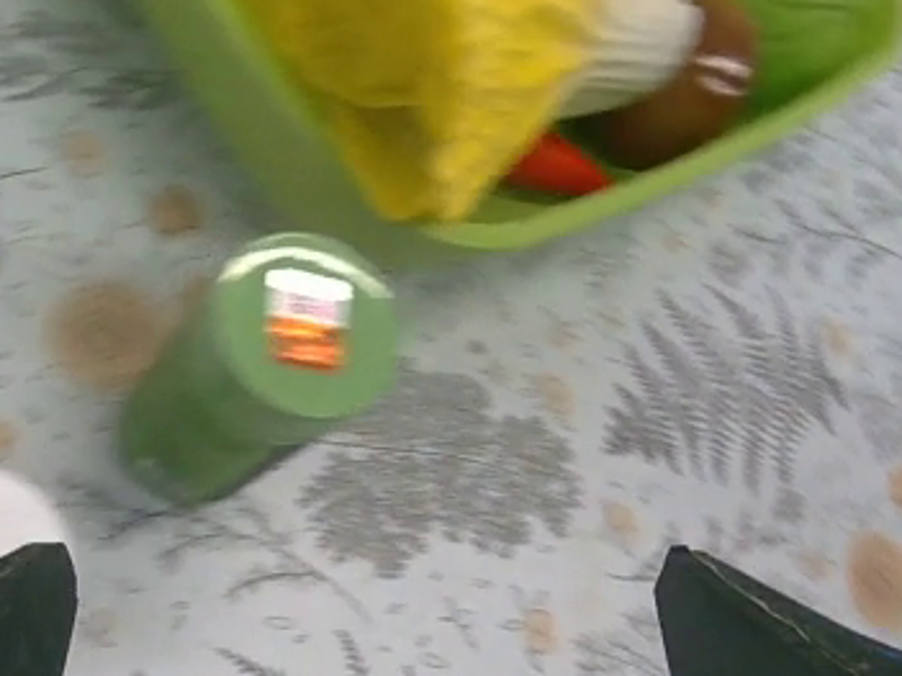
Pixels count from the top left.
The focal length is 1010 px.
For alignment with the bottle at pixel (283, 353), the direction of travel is left.
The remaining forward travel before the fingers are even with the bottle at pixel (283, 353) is 9 centimeters.
